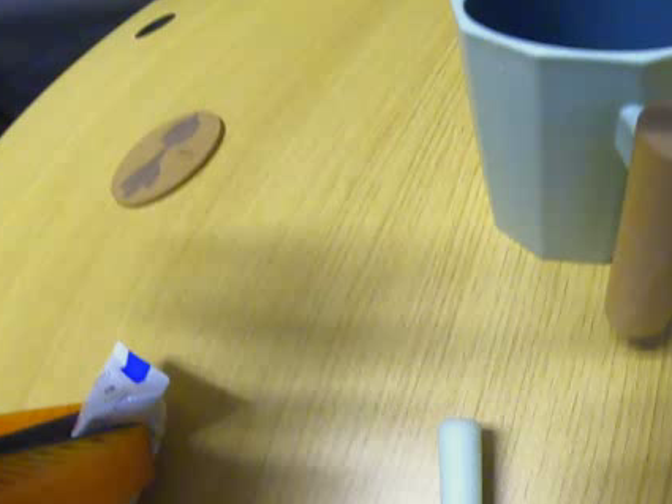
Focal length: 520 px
[request] Judging by depth only, is point 631,432 nearer to the viewer than point 143,435?
A. Yes B. No
[reply] A. Yes
[request] Where along the depth axis is point 639,345, counting from the camera?
A. 15 centimeters B. 34 centimeters C. 22 centimeters D. 51 centimeters
[reply] A. 15 centimeters
[request] Distance of point 324,321 from the lens?
A. 40 centimeters B. 10 centimeters C. 5 centimeters D. 20 centimeters
[reply] D. 20 centimeters
[request] Checking: how far is point 222,422 from my camera right now?
A. 40 centimeters B. 4 centimeters C. 9 centimeters D. 19 centimeters
[reply] D. 19 centimeters
[request] Tell me how far into the scene point 331,307 sits, measured from the camera.
A. 20 centimeters B. 42 centimeters
[reply] A. 20 centimeters
[request] How far from the camera would you say point 391,125 is?
A. 18 centimeters B. 26 centimeters C. 13 centimeters
[reply] B. 26 centimeters
